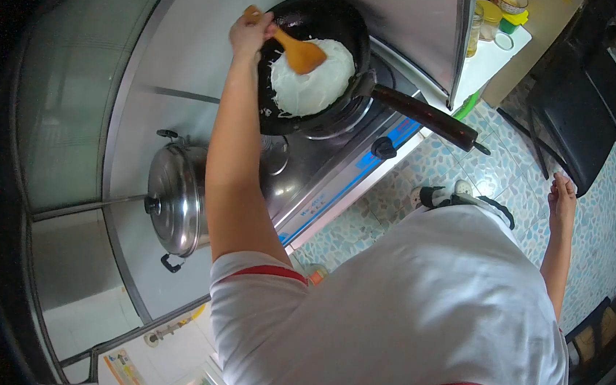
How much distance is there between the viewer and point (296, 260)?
159.8cm

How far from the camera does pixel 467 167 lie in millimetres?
994

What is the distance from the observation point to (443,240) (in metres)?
0.229

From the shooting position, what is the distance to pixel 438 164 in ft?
3.545

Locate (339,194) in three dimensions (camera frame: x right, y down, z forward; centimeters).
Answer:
(7.6, 0.5, 54.8)

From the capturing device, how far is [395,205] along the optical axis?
1245mm

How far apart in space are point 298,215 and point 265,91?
0.320m

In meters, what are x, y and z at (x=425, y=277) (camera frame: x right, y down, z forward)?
(0.114, 0.083, 0.187)

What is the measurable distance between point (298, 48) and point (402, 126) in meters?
0.270

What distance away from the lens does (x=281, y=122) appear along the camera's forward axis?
481 mm

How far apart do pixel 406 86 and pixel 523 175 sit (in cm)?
105.3

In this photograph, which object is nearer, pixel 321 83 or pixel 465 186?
pixel 321 83

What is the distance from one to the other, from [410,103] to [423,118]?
1.11 inches

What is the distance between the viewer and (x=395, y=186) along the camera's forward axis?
1261mm

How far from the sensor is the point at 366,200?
1.347 meters

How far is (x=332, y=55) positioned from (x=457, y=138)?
1.034 ft

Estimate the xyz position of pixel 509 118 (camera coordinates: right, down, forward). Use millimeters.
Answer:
(1086, -430, 808)

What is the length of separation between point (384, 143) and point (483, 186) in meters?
0.938

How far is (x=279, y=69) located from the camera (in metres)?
0.482
